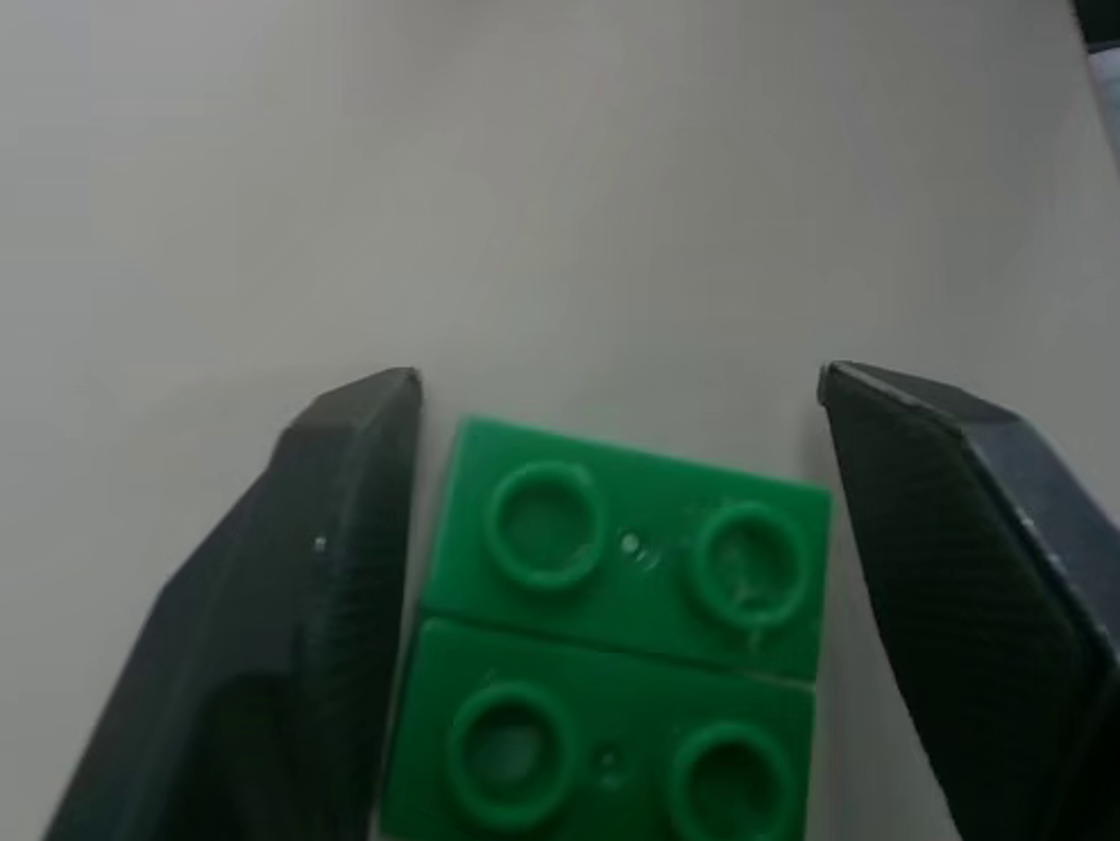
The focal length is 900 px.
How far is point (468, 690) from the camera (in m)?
0.08
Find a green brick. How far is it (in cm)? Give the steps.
Location: (563, 755)
Edge pixels: (397, 725), (806, 796)
Apparent span = sqrt((806 - 397)^2 + (796 - 725)^2) = 415 px
True span ≈ 3.7 cm
Distance from the camera = focal length * true span / apparent span = 900 * 3.7 / 415 = 8.0 cm
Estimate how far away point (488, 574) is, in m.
0.08
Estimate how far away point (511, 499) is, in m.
0.09
